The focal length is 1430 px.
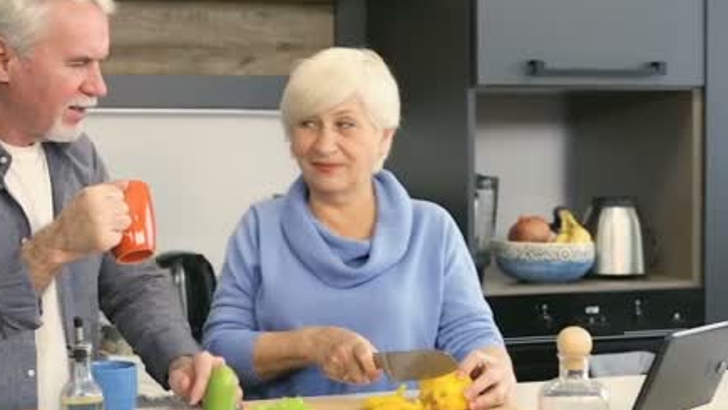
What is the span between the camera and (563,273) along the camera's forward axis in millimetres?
3525

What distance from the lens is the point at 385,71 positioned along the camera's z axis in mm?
2476

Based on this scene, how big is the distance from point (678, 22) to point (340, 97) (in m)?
1.46

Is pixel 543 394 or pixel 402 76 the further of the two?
pixel 402 76

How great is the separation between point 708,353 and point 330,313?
652 mm

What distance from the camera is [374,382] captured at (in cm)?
233

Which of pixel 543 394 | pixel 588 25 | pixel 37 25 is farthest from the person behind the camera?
pixel 588 25

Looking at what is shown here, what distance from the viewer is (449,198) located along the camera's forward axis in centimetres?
355

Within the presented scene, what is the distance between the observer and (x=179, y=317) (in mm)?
2414

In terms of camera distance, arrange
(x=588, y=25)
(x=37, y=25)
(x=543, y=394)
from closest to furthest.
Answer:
1. (x=543, y=394)
2. (x=37, y=25)
3. (x=588, y=25)

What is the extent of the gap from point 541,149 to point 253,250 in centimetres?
171

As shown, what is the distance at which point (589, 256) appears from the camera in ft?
11.6

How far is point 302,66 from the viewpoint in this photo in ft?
8.04

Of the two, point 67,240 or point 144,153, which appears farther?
point 144,153

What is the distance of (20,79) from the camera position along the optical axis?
226 centimetres

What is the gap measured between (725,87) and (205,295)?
4.60 ft

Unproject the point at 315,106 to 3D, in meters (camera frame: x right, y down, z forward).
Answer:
(-0.08, -0.17, 2.40)

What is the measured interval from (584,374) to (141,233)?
25.9 inches

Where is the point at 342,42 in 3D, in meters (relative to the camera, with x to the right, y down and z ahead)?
(-0.06, -0.44, 3.90)

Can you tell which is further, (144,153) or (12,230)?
(144,153)

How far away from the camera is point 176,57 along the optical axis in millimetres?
3769

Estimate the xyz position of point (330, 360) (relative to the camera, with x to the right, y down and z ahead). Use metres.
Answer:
(-0.05, 0.24, 2.22)

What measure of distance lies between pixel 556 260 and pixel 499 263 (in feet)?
0.53
